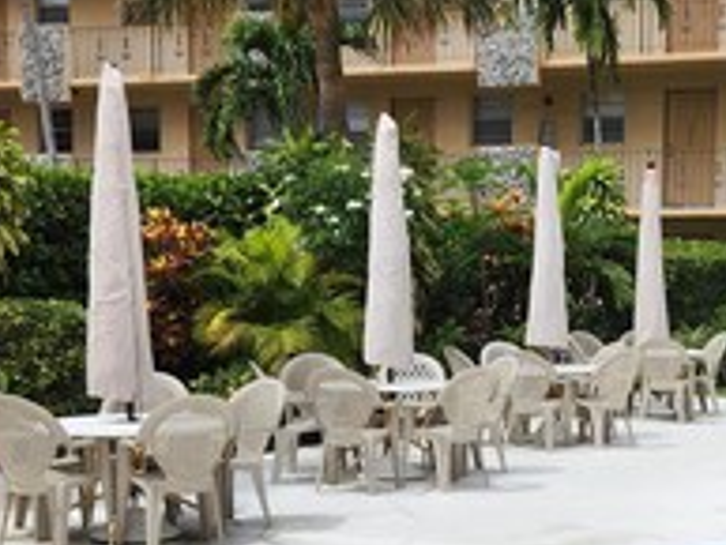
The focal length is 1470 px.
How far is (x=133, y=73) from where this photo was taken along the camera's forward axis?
1355 inches

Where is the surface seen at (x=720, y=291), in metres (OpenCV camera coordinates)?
(6.04, 0.30, 24.44)

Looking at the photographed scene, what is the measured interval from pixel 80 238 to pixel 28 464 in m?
8.62

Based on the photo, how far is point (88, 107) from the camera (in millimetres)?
36516

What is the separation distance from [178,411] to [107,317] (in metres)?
1.05

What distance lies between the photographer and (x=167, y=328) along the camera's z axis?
57.4ft

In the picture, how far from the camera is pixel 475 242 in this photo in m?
21.2

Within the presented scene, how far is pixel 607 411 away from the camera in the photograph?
1513cm

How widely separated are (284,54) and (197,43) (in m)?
5.90

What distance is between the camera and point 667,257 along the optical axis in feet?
79.8

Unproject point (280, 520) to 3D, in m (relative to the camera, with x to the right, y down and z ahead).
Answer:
(-0.58, 1.76, 10.49)

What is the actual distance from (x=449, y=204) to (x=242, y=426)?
1179cm

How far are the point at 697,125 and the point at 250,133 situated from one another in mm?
9235

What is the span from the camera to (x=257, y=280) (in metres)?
16.6

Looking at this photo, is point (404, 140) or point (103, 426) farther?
point (404, 140)

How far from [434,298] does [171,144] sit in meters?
15.3

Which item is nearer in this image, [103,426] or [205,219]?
[103,426]

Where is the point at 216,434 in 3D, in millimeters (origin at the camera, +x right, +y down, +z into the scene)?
(-894, 1013, 9298)

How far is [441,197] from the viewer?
22172mm

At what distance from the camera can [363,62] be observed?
106ft
